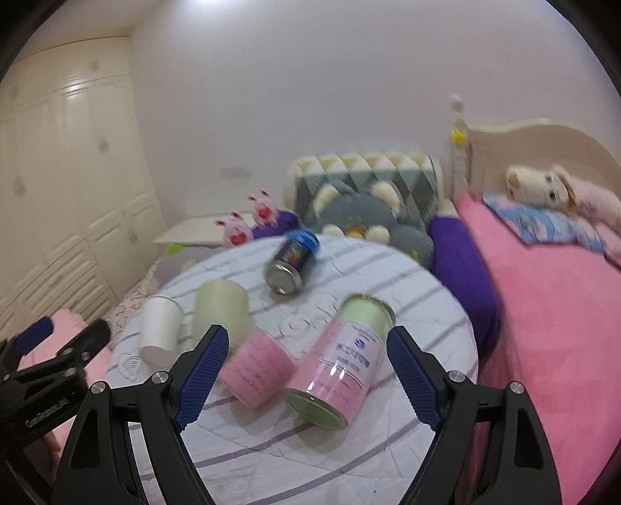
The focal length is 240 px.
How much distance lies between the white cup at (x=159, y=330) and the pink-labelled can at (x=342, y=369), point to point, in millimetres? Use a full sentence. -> distance from the white cup at (x=159, y=330) to the pink-labelled can at (x=342, y=369) is roughly 246 millimetres
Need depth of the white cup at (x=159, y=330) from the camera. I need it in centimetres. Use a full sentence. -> Along the camera's viewing axis, the white cup at (x=159, y=330) is 27.4 centimetres out.
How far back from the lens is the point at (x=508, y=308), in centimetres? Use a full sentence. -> The depth of the point at (x=508, y=308) is 43.7 centimetres.
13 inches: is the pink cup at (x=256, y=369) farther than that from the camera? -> No.
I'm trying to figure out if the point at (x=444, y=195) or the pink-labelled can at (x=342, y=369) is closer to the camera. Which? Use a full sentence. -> For the point at (x=444, y=195) versus the pink-labelled can at (x=342, y=369), closer to the camera is the pink-labelled can at (x=342, y=369).
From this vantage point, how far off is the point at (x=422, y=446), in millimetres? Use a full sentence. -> The estimated depth of the point at (x=422, y=446) from the camera is 151 millimetres.
